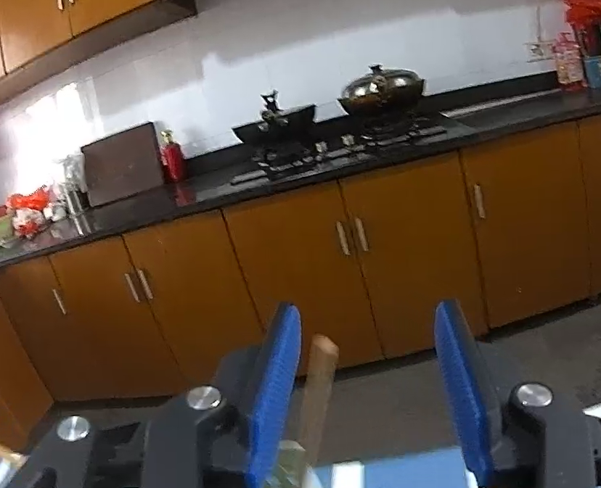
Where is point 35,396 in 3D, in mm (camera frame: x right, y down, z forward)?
(-1210, 699, 1666)

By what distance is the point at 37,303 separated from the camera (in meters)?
1.596

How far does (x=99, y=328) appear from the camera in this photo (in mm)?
1594

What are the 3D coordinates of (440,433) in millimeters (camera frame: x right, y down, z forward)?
(391, 567, 1180)

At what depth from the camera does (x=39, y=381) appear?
1722 millimetres

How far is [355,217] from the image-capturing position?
1.359m

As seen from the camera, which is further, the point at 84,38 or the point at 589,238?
the point at 84,38

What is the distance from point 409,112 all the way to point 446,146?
0.983 feet

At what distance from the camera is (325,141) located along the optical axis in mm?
1531

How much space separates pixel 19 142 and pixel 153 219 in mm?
1257

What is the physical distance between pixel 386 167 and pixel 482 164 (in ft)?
0.982

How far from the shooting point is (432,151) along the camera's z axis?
126.7 centimetres

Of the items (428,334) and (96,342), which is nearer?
(428,334)

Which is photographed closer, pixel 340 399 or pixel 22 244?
pixel 340 399

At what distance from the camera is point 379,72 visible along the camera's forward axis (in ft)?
4.719

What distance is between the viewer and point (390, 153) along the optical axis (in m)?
1.297

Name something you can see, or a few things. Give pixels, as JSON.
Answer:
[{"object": "chopstick", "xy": [316, 399]}]

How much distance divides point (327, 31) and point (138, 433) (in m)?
1.860
